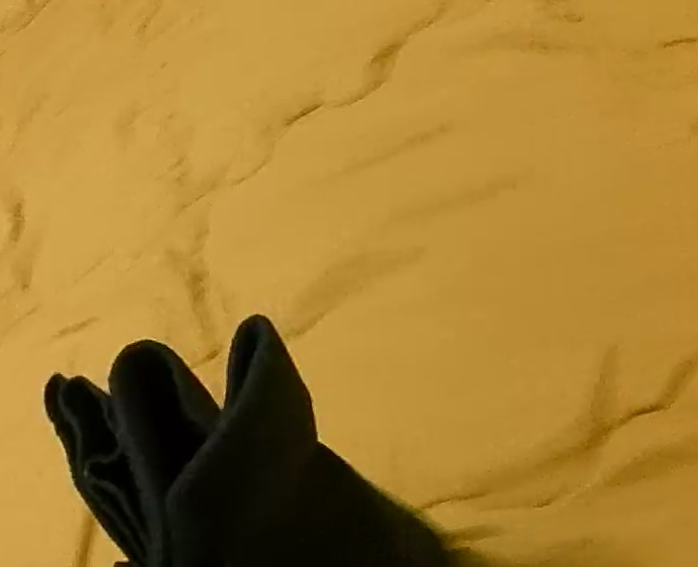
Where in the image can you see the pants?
(181,429)

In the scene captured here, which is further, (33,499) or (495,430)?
(33,499)

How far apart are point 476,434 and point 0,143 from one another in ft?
2.92

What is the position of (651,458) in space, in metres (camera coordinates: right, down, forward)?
(0.137, 0.071, 0.309)

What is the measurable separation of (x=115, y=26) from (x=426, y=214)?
27.03 inches

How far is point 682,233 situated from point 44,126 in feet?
2.73

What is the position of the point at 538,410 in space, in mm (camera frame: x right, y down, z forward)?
(93, 58, 354)

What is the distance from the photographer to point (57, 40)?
1.06 metres

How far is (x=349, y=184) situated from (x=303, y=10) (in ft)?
0.84

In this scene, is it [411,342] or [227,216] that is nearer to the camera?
[411,342]

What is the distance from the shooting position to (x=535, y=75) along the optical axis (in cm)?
46.5

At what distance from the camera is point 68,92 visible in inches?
37.00

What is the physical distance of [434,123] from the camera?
0.50 m

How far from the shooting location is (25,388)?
2.087ft

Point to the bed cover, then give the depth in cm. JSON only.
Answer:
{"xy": [483, 126], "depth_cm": 47.0}

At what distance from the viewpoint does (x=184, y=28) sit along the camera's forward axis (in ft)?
2.73

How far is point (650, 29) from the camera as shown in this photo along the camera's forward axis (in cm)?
43.2

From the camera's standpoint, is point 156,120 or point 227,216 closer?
point 227,216

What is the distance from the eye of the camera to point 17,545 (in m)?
0.53
